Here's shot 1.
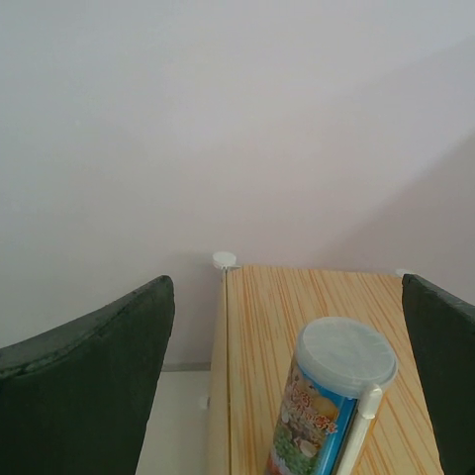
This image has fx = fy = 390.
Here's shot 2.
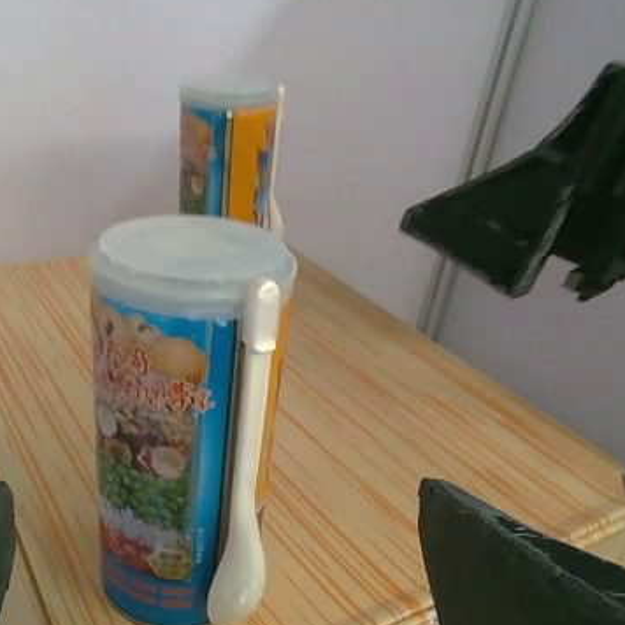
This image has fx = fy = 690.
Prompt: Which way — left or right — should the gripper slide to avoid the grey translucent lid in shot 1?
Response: Left

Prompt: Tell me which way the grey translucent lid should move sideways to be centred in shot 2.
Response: Right

